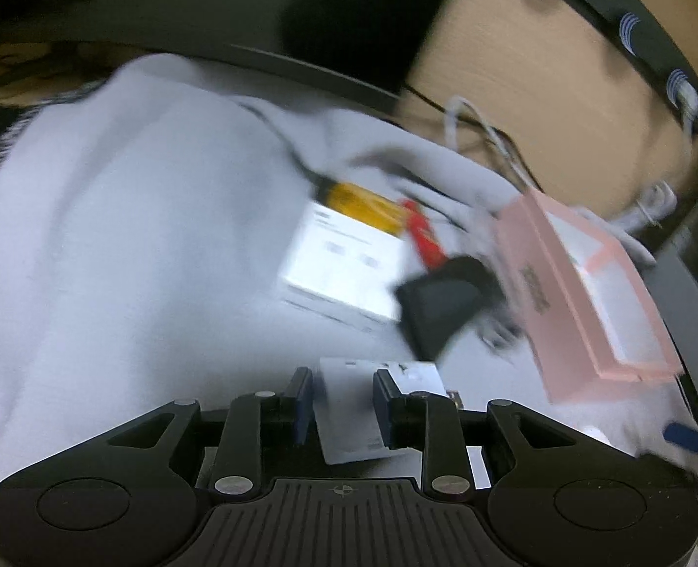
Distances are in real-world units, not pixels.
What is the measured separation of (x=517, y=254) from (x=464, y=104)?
205 millimetres

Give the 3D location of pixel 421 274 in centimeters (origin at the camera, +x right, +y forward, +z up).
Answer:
(4.4, 22.1, 0.5)

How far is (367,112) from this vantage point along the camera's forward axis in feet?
0.91

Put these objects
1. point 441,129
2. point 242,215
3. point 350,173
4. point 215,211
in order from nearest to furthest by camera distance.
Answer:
point 215,211, point 242,215, point 350,173, point 441,129

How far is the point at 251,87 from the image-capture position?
0.865ft

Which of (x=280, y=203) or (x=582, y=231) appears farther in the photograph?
(x=582, y=231)

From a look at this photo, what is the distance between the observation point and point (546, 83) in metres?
0.37

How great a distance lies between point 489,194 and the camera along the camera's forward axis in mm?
362

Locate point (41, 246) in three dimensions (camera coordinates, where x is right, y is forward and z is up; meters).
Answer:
(-0.146, 0.132, 0.018)

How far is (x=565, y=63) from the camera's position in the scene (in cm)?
34.6

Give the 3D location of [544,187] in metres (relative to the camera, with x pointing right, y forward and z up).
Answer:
(0.288, 0.482, 0.142)

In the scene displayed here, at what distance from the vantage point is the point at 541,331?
0.28 metres

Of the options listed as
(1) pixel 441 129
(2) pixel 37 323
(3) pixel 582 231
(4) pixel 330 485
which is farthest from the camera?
(1) pixel 441 129

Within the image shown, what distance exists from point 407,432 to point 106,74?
424mm

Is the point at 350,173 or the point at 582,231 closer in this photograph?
the point at 350,173

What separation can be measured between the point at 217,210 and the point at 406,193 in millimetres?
195

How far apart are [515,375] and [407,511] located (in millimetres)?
234

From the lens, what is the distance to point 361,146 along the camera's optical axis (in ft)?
0.92

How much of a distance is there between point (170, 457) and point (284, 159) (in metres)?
0.26

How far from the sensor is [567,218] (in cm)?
35.5

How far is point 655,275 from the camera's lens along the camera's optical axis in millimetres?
450

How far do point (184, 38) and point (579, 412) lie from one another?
0.43 meters

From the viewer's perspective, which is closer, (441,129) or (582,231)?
(582,231)
